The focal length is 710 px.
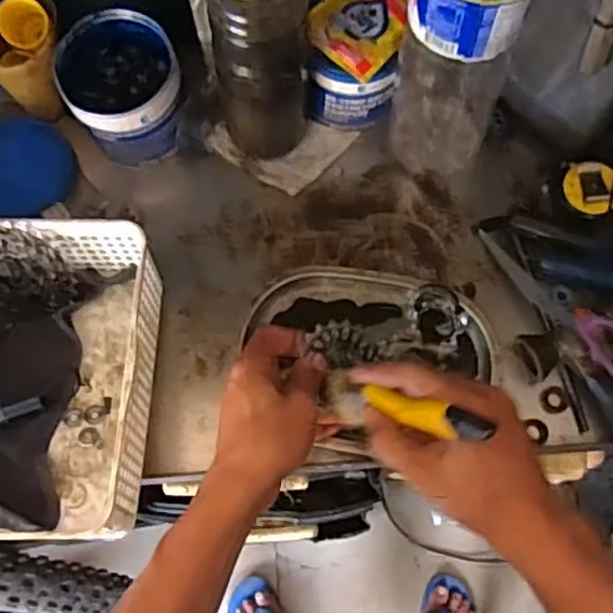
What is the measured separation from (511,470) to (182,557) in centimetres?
20.3

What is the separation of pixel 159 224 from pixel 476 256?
0.980ft

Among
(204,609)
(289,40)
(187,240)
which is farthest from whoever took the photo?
(187,240)

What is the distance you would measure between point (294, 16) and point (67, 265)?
0.893 ft

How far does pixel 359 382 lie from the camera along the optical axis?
0.47m

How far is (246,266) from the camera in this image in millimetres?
658

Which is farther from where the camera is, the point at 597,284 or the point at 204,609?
the point at 597,284

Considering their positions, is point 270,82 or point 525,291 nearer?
point 270,82

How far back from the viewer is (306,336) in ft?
1.80

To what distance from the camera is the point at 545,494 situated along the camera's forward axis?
1.367 feet

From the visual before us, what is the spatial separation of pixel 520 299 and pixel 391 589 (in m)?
0.87

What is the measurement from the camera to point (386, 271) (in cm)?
64.1

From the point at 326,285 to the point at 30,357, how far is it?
0.26 meters

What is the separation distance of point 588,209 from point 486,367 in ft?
0.57

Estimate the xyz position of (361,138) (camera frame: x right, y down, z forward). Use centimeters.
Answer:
(5.4, -16.1, 69.1)

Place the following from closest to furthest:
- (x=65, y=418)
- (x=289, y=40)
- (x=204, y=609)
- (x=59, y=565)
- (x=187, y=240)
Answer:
(x=204, y=609), (x=289, y=40), (x=65, y=418), (x=187, y=240), (x=59, y=565)

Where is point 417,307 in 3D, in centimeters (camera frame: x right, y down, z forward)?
(9.6, 0.2, 61.0)

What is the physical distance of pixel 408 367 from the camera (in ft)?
1.48

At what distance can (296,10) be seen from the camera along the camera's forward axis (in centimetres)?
51.1

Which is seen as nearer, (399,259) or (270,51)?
(270,51)

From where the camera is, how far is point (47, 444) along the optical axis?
0.58m

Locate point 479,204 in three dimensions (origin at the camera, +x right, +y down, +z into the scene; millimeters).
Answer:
(166, -97, 675)

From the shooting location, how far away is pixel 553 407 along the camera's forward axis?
0.59 metres
